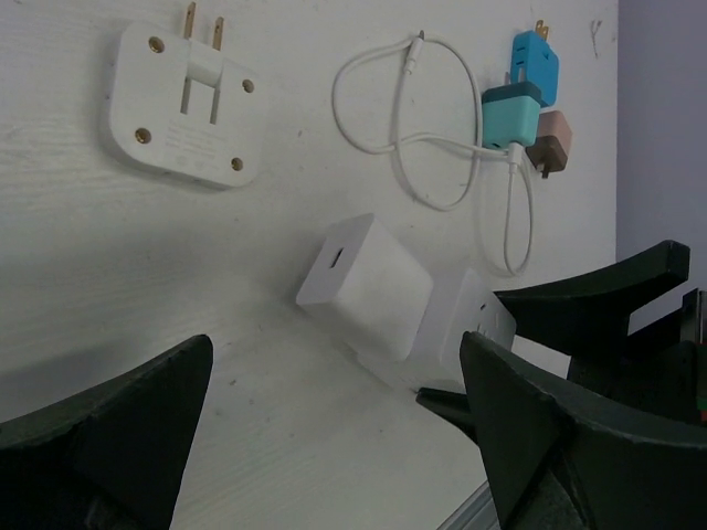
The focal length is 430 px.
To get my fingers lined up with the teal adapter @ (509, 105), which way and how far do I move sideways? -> 12.6 centimeters to the right
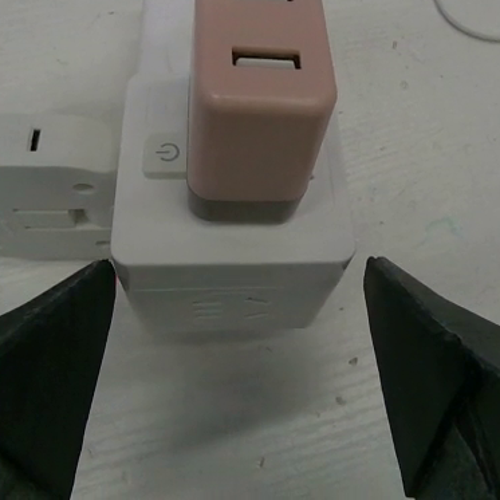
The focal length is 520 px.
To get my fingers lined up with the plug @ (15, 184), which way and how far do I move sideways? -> 6.1 centimeters to the left
